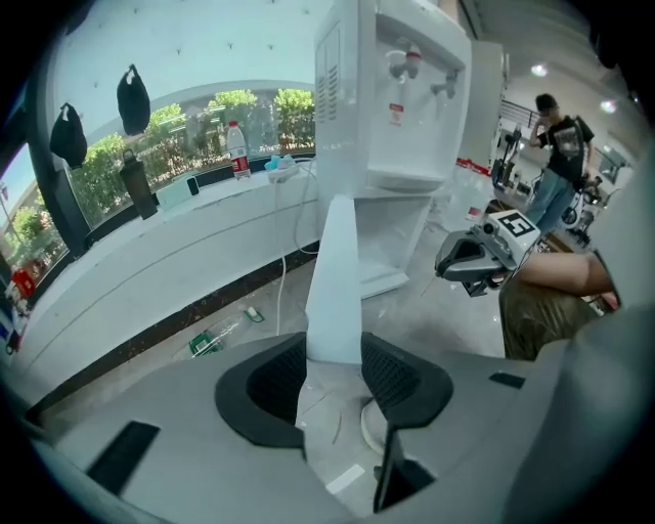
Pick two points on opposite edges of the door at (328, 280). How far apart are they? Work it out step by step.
Real span ≈ 3.9 cm
Edge pixels: (311, 280), (359, 280)
Apparent span = 359 − 311 = 48 px
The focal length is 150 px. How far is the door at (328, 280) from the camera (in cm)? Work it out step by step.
Depth = focal length × real span / apparent span = 150 × 3.9 / 48 = 12.2 cm
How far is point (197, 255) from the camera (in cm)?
38.1
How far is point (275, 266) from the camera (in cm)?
61.4
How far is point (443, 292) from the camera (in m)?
0.596
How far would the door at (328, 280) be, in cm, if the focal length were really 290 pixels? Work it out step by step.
Depth = focal length × real span / apparent span = 290 × 3.9 / 48 = 23.6 cm
